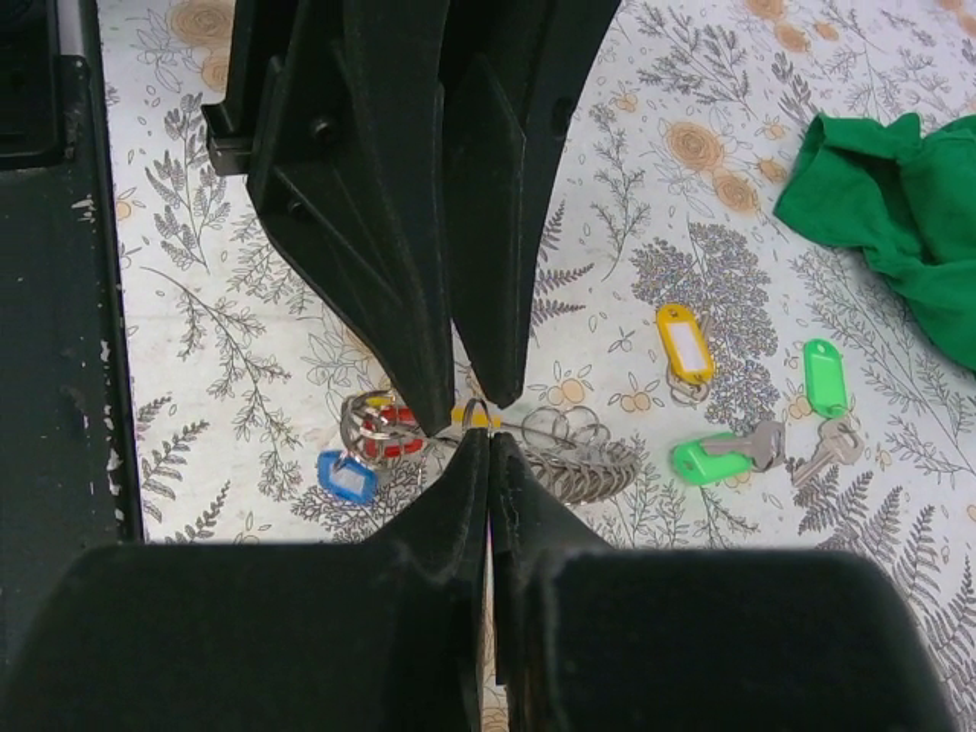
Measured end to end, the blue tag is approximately 2.8 centimetres.
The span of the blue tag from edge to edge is 1.7 centimetres.
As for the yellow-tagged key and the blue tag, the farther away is the yellow-tagged key.
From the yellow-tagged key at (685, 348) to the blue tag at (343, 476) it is 18.4 centimetres.
